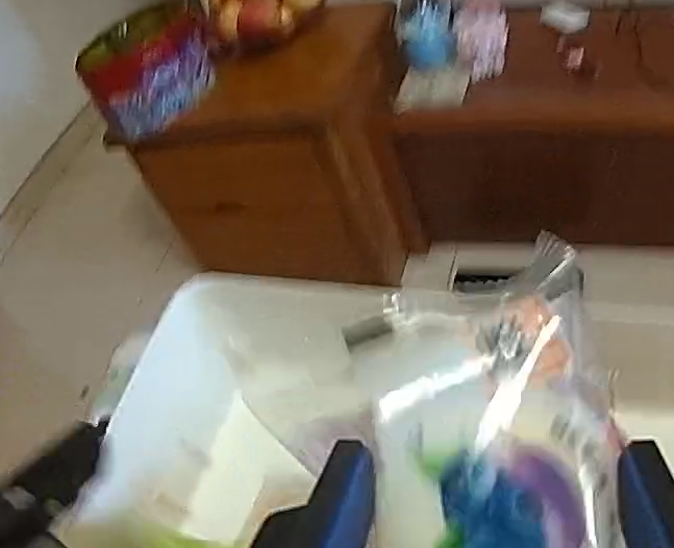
The distance separating the surface at (128,5) and the surface at (447,524) is roughly 279.1 cm.
Along the camera's viewing axis, the surface at (149,73) is 101.6 cm out.
In this image, the depth of the surface at (447,524) is roughly 10.7 cm.
The Euclidean distance from the surface at (149,73) to the surface at (392,71) measures 45.3 cm.
Measured from the camera, the surface at (522,44) is 112.1 cm away.
From where the picture was taken, the surface at (427,35) is about 109.6 cm away.
The surface at (128,5) and the surface at (392,71) differ in depth, and the closer of them is the surface at (392,71).
The z-distance from the camera to the surface at (278,79) is 107.7 cm.
